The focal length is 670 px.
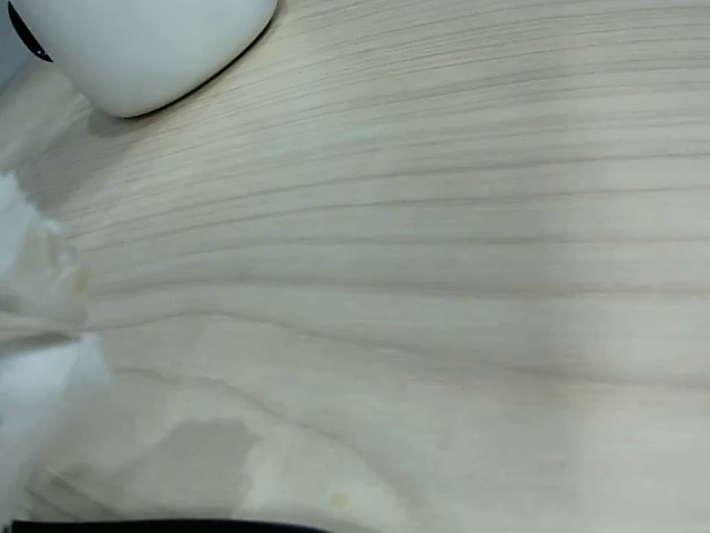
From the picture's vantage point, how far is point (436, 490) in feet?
0.271

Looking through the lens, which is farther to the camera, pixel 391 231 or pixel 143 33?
pixel 143 33

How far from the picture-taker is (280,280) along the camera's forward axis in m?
0.121

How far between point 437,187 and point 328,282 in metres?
0.026

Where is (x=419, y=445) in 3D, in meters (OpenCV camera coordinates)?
(0.005, 0.022, 0.088)

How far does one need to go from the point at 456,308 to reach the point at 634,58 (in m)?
0.066

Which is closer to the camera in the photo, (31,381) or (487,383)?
(487,383)

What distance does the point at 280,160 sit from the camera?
0.146 m

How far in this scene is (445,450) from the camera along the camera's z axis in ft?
0.282

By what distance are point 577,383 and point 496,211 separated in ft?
0.118

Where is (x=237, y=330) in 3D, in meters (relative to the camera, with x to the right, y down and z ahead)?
(-0.027, 0.009, 0.117)

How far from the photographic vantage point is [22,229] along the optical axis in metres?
0.193

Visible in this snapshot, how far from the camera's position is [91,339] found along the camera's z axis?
0.138 meters

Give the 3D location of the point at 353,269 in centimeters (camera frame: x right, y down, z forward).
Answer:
(-0.5, -0.2, 11.4)

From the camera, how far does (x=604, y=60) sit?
121 millimetres

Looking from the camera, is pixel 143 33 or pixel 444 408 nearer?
pixel 444 408

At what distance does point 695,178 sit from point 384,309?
5.5 cm

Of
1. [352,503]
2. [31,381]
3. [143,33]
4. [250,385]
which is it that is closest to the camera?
[352,503]

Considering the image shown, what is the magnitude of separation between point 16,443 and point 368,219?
96 millimetres

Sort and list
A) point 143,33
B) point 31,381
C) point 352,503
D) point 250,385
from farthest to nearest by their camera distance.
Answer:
point 143,33, point 31,381, point 250,385, point 352,503

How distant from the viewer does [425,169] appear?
0.401 ft

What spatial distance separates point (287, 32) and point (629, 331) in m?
0.152

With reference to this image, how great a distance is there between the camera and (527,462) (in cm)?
8.0
